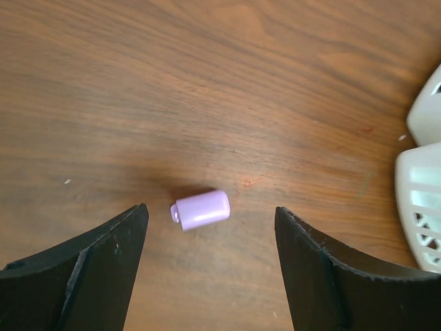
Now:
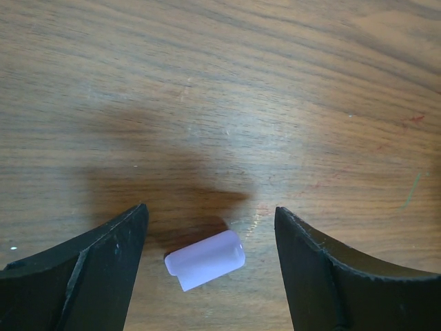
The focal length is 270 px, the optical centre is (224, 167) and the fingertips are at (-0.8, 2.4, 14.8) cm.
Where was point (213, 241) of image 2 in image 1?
[208, 196]
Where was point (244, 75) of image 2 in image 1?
[239, 83]
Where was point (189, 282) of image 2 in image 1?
[187, 223]
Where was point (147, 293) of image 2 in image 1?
[154, 233]
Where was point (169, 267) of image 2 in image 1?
[173, 214]
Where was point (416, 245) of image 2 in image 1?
[368, 231]
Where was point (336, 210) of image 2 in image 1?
[303, 192]
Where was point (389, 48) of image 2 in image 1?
[346, 77]
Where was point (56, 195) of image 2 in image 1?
[103, 148]
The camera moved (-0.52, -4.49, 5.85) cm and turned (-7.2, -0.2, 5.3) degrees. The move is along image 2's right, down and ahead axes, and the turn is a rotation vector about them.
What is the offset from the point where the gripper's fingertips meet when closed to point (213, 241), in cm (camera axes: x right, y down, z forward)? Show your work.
Match in image 1: (208, 196)
Lens distortion: small
Corrected for the turn = (208, 196) rotated by (7.2, 0.2, -5.3) degrees = (210, 163)
Parallax in y = 163 − 241 = -78 px
Pixels from centre = 163 − 167 = -4 px
Depth = (focal length × move down − pixels from centre × move ahead) ÷ parallax = (270 × (-4.49) − (-4) × 5.85) ÷ (-78) = (-1212.3 − (-23.4)) ÷ (-78) = -1188.9 ÷ (-78) = 15.2 cm
Right of the camera = (x − centre x) × depth ÷ focal length = (213 − 224) × 15.2 ÷ 270 = -0.6 cm
Down from the camera = (y − centre y) × depth ÷ focal length = (241 − 167) × 15.2 ÷ 270 = 4.2 cm
Offset = (right, down, depth) − fingertips = (-0.6, 4.2, 15.2) − (-0.8, 2.4, 14.8) = (0.2, 1.8, 0.4) cm
Between the fingers? maybe
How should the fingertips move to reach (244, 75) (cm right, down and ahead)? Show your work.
Match in image 1: (239, 83)
Lens distortion: small
Corrected for the turn = (239, 83) rotated by (7.2, 0.2, -5.3) degrees = (231, 43)
Parallax in y = 43 − 75 = -32 px
Pixels from centre = 43 − 167 = -124 px
Depth = (focal length × move down − pixels from centre × move ahead) ÷ parallax = (270 × (-4.49) − (-124) × 5.85) ÷ (-32) = (-1212.3 − (-725.4)) ÷ (-32) = -486.9 ÷ (-32) = 15.2 cm
Right of the camera = (x − centre x) × depth ÷ focal length = (244 − 224) × 15.2 ÷ 270 = 1.1 cm
Down from the camera = (y − centre y) × depth ÷ focal length = (75 − 167) × 15.2 ÷ 270 = -5.2 cm
Offset = (right, down, depth) − fingertips = (1.1, -5.2, 15.2) − (-0.8, 2.4, 14.8) = (1.9, -7.6, 0.4) cm
Between the fingers? no
